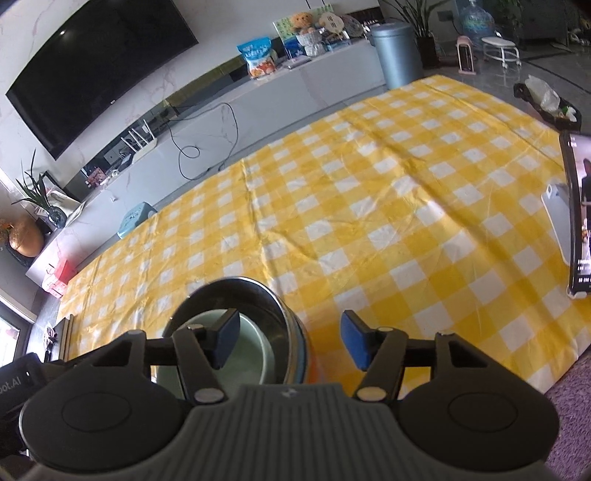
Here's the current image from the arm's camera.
[request] How far does the camera sit from the spot at column 155, row 243? No need to be exact.
[reply] It's 48 cm away.
[request] Tell me how far into the scene the spot at column 436, row 387 sits, measured from the camera. No need to be exact.
[reply] 5 cm or so.
[request] Report the depth value at the spot at column 330, row 89. No need to be exact.
[reply] I'd say 135 cm.
[request] Say how far the spot at column 447, row 304 is from the spot at column 225, row 39. No need to be exact.
[reply] Estimated: 166 cm.
[request] closest to cam between the spot at column 447, row 304 and the spot at column 154, row 150?
[reply] the spot at column 447, row 304
